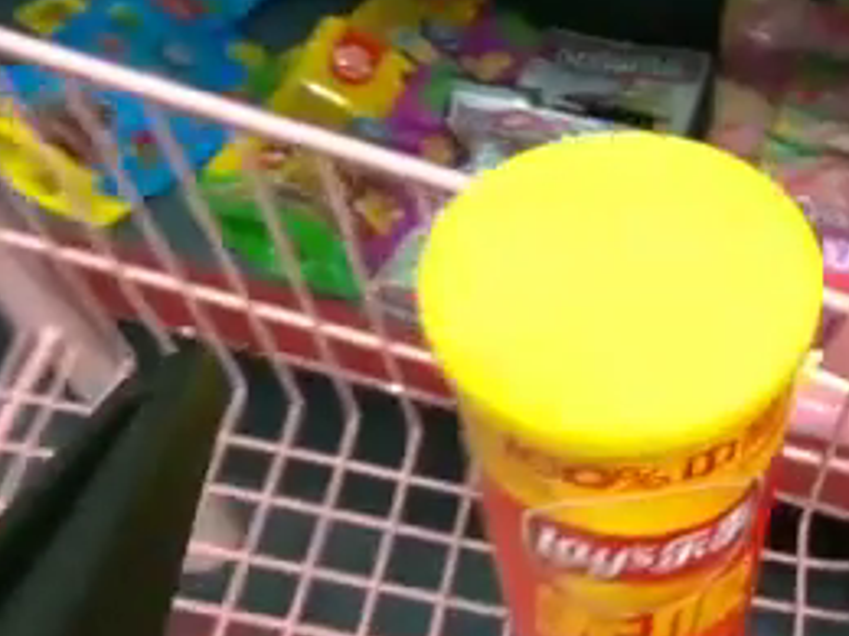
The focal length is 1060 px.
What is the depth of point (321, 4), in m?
0.67
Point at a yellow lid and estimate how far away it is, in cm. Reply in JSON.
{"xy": [622, 259], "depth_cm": 18.7}
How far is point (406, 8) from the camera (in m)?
0.65
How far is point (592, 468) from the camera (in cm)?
18.0
